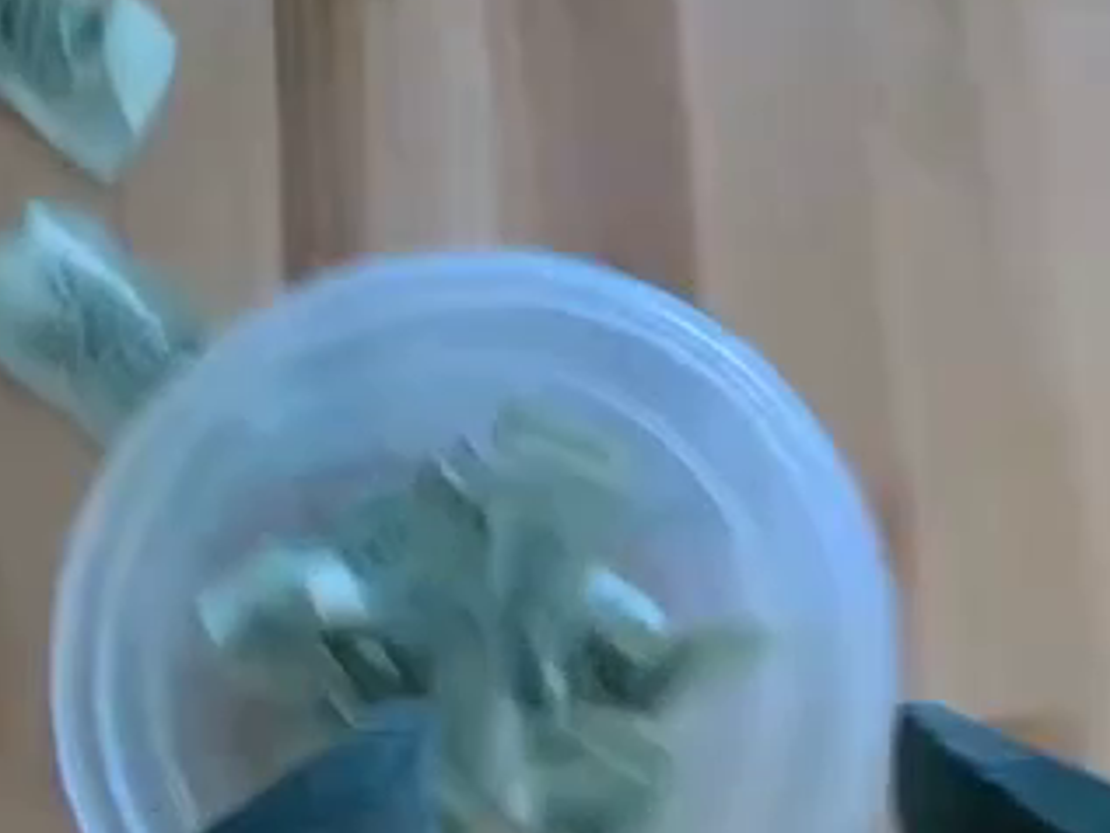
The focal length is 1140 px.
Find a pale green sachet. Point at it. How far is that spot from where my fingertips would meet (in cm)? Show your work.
Where the fingertips would meet: pixel (682, 746), depth ≈ 10.9 cm
Pale green sachet: pixel (57, 306), depth ≈ 21.7 cm
Forward = object depth − fingertip depth = 21.7 − 10.9 = 10.8 cm
Right of the fingertips ≈ -10.9 cm
Down from the fingertips ≈ -6.6 cm
Total distance = √(forward² + right² + down²) = √(10.8² + (-10.9)² + (-6.6)²) = 16.7 cm
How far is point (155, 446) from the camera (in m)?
0.139
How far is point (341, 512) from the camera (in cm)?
16.3
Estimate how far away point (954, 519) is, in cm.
25.2
